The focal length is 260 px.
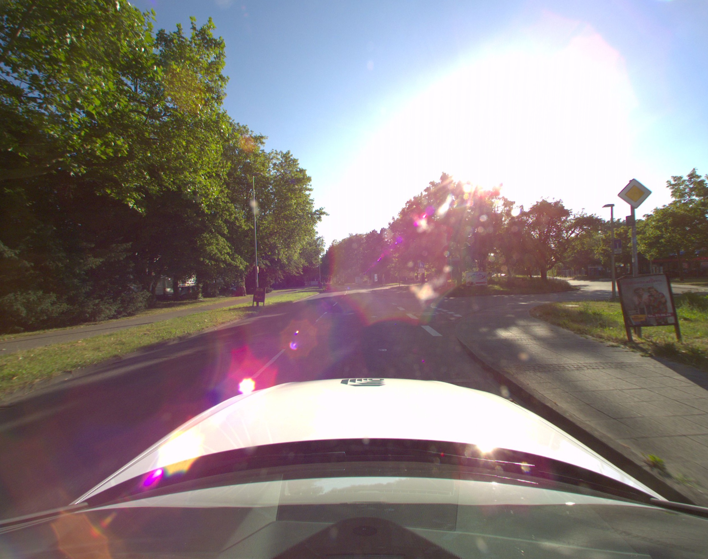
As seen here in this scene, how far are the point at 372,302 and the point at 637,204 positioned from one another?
14.5m

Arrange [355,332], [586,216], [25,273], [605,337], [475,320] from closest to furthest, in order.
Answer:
[605,337], [355,332], [475,320], [25,273], [586,216]

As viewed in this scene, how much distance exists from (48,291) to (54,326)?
4.98ft

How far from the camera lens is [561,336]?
18.9 feet

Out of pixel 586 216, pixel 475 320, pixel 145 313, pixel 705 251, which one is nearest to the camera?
pixel 475 320

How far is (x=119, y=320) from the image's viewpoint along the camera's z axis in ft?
43.9

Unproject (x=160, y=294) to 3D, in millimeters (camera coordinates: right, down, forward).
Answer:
(-19412, 1627, 25951)

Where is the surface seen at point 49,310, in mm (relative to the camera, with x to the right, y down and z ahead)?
(-11493, 1201, 9850)

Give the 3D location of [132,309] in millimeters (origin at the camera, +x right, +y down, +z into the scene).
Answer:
(-12088, 1652, 14157)

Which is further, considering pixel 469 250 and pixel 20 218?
pixel 469 250

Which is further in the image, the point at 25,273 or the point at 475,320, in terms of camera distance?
the point at 25,273

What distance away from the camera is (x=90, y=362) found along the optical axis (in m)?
5.60

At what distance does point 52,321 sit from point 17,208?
4726 mm

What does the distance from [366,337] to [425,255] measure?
86.3 ft

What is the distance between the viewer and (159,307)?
2103cm

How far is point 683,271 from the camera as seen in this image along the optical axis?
99.8 ft

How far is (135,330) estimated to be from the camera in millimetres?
9433

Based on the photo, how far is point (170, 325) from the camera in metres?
10.2

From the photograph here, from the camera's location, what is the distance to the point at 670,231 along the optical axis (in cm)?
2487

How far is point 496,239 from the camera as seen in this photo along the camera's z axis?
96.6 feet

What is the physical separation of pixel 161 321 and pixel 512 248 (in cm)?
3124

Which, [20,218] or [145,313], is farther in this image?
[145,313]

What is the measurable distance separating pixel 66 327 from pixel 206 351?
9.69 metres
